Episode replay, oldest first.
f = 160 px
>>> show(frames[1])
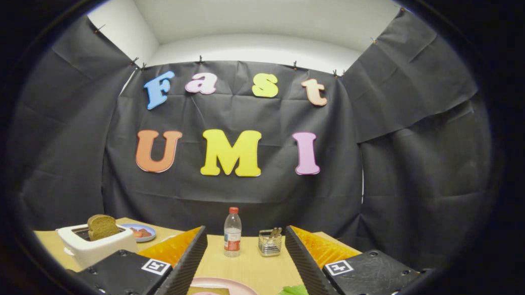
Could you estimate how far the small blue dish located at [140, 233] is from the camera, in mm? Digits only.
457
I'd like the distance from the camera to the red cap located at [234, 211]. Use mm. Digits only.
508
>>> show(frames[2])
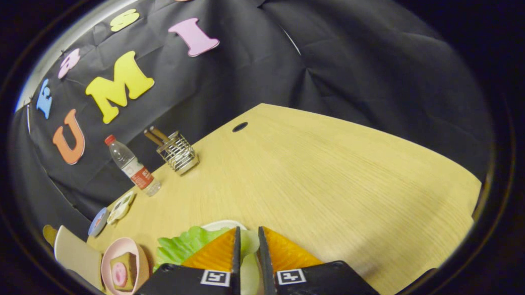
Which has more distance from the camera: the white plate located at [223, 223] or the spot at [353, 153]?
spot at [353, 153]
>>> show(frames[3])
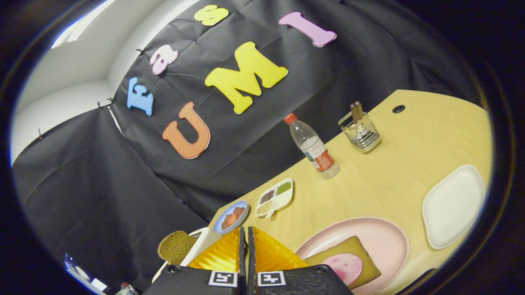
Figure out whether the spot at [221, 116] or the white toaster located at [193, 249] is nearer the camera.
white toaster located at [193, 249]
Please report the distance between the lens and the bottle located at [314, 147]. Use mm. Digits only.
414
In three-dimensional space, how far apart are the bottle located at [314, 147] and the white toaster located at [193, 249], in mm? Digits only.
384
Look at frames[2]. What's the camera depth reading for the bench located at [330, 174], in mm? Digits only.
206
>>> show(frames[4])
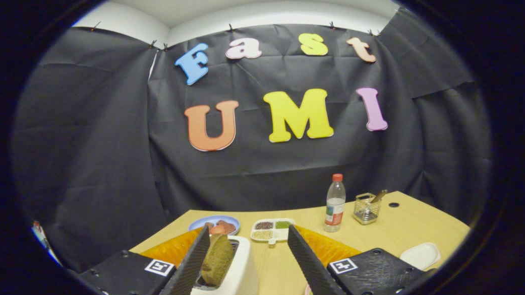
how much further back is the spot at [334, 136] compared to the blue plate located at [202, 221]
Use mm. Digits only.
257
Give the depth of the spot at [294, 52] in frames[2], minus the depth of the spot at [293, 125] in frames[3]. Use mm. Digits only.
282
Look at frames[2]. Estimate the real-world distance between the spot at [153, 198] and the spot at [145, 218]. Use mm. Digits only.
79
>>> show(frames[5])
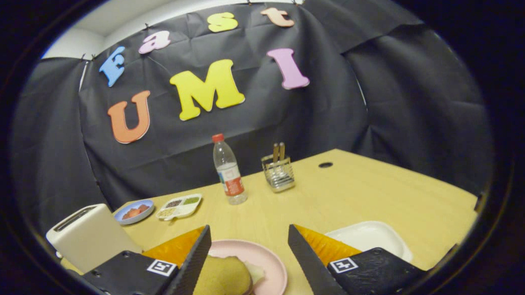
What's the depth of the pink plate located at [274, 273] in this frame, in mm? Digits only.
153
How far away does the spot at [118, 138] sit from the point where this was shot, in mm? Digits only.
662
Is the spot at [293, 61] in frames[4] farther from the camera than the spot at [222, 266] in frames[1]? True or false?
True.
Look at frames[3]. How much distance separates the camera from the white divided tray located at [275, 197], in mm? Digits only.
540
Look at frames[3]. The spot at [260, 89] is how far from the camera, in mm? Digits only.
763
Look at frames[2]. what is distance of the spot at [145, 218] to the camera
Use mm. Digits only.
290
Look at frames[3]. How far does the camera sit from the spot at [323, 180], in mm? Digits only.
460
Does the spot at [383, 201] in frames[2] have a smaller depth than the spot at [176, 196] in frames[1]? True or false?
True.
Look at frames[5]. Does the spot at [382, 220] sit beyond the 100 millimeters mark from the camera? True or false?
True.
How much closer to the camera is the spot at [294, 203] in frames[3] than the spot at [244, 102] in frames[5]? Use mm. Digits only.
345
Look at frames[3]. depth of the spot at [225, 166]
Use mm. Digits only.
892
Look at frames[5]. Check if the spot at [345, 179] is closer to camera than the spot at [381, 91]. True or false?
True.
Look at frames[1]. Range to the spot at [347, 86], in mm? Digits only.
1113
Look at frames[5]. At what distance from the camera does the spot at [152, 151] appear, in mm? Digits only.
726
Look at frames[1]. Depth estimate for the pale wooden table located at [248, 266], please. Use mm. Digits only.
386
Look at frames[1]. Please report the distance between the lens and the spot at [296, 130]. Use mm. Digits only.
1046
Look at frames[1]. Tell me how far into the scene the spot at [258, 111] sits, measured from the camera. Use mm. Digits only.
1055
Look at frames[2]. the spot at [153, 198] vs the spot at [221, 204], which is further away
spot at [153, 198]
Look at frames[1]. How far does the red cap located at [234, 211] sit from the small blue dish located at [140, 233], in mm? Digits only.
479
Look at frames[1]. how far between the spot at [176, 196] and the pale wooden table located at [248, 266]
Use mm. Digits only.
629
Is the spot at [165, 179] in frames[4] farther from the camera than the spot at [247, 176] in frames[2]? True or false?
True.
